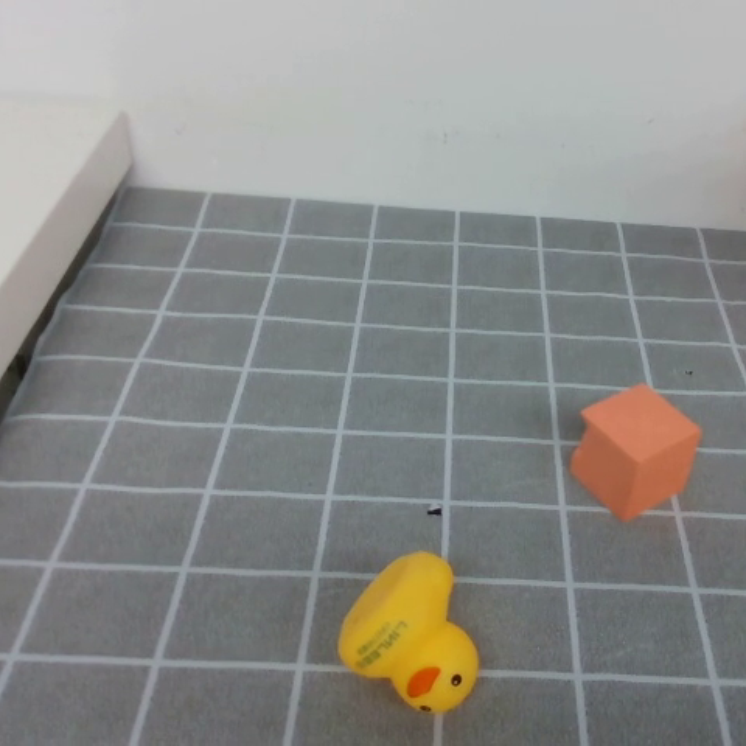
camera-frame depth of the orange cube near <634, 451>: 37.6 cm
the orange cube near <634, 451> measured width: 5.7 cm
